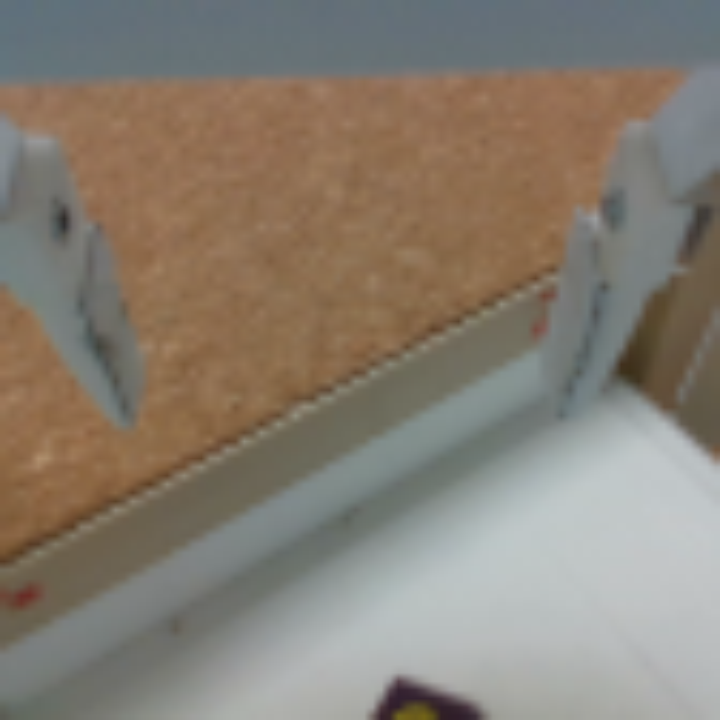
point 570,450 camera range: 367 mm
depth of point 287,330: 281 mm
point 407,587 depth value: 334 mm
larger camera distance point 64,398 or point 270,510: point 270,510
camera depth of point 398,261: 300 mm
point 184,355 camera range: 275 mm
Distance (point 287,330, point 407,587): 114 mm
